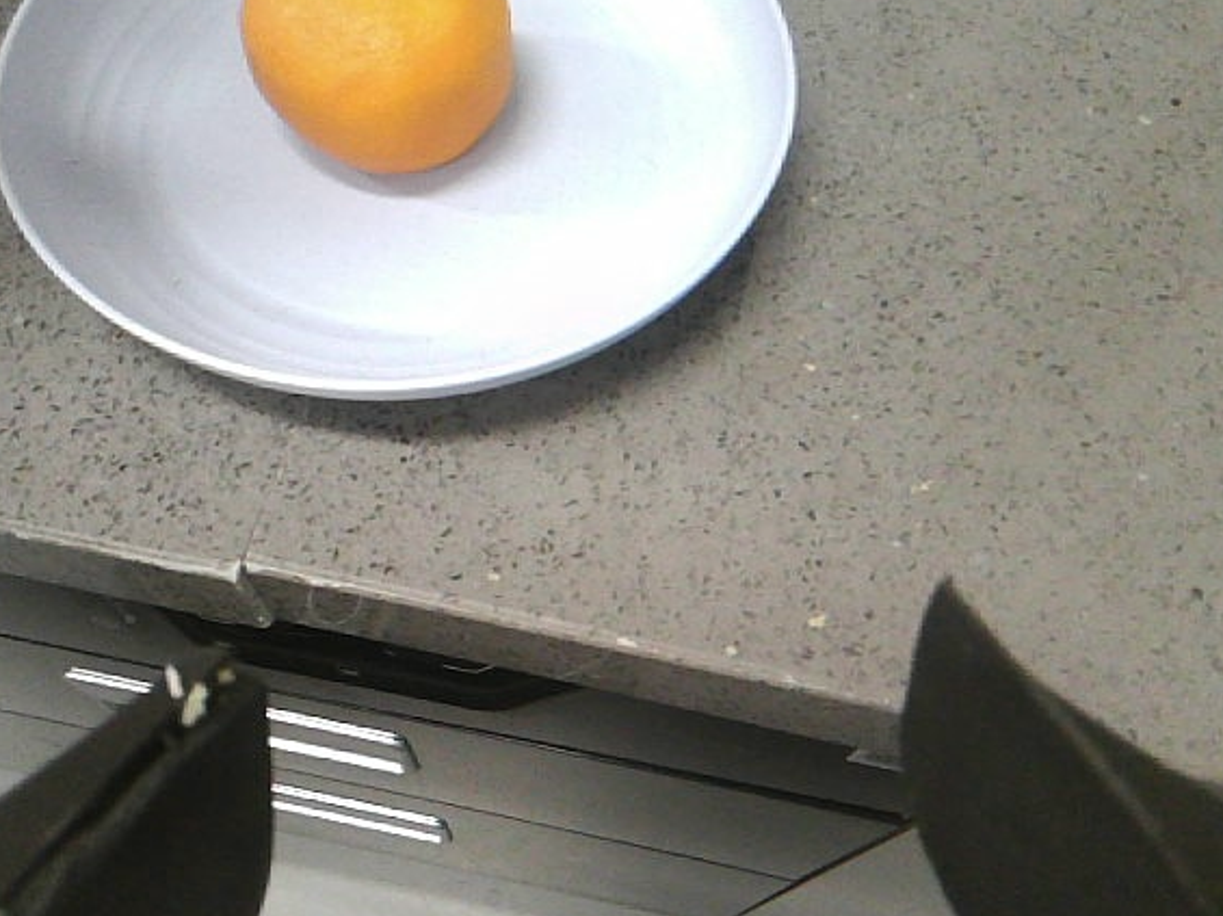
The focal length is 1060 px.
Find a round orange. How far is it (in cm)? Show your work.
Position in the image: (375, 29)
Opposite edges: (247, 51), (511, 51)
Apparent size = 511 − 247 = 264 px
Actual size ≈ 7.1 cm
Depth = focal length × actual size / apparent size = 1060 × 7.1 / 264 = 28.5 cm
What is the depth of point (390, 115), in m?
0.283
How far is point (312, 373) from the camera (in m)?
0.277
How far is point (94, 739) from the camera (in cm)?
9.2
